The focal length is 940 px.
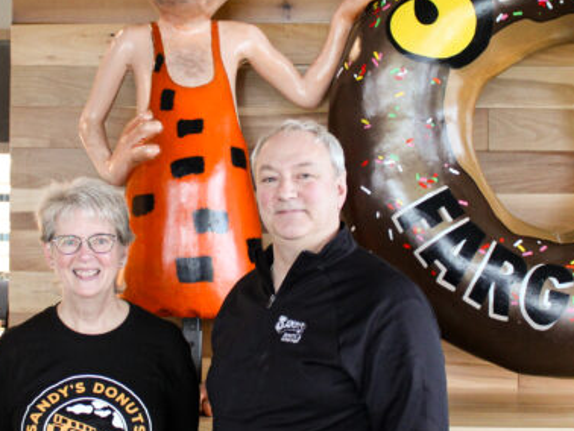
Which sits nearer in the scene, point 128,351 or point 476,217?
point 128,351

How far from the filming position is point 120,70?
6.52ft

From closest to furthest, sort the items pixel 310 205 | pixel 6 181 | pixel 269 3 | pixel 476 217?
pixel 310 205 < pixel 476 217 < pixel 269 3 < pixel 6 181

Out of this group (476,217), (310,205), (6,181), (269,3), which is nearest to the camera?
(310,205)

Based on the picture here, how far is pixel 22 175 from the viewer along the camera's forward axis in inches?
86.7

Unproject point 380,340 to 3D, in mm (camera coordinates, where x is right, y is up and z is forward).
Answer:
(116, -157, 1210)

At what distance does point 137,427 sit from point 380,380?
14.7 inches

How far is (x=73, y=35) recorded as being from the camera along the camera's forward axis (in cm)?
221

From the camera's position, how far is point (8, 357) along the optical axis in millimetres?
1409

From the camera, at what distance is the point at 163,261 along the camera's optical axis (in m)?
1.85

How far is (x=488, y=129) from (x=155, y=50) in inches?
31.2

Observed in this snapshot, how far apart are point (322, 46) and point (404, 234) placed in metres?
0.56

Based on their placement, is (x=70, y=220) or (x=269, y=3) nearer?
(x=70, y=220)

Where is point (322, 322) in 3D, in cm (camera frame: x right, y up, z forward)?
(5, -14, 125)

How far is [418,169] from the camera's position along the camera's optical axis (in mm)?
1845

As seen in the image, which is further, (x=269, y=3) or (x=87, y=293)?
(x=269, y=3)

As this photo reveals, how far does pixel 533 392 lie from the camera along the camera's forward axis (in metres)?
2.19

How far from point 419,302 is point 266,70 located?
0.92 m

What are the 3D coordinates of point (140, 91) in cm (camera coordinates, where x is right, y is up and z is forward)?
(-31, 26, 196)

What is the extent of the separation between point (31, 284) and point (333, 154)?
1121mm

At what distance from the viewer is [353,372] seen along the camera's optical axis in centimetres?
122

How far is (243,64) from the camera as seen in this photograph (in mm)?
2080

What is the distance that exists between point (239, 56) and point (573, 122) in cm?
80
